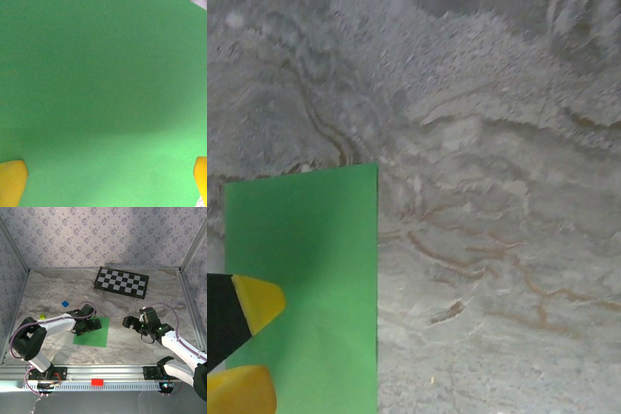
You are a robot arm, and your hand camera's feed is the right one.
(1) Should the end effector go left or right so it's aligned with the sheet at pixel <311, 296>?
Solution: left
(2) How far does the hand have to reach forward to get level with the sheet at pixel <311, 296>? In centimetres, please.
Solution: about 15.7cm
